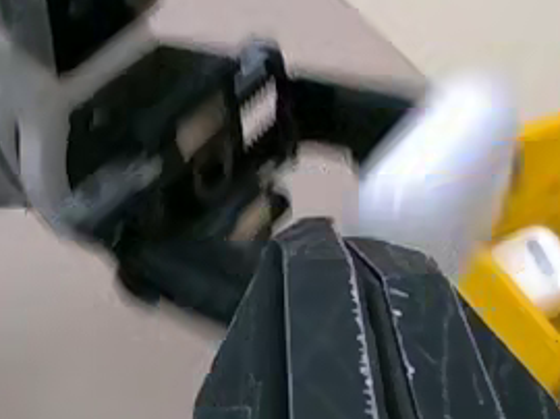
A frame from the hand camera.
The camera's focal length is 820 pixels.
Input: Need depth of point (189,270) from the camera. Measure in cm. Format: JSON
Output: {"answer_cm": 20.9}
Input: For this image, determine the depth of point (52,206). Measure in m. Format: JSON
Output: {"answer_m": 0.248}
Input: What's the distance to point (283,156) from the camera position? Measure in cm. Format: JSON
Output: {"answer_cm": 24.7}
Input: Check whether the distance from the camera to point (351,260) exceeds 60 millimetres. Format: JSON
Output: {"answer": true}
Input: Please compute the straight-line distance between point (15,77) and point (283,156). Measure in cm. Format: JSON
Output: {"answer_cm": 7.9}
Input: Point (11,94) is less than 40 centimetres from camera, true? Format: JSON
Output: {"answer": true}
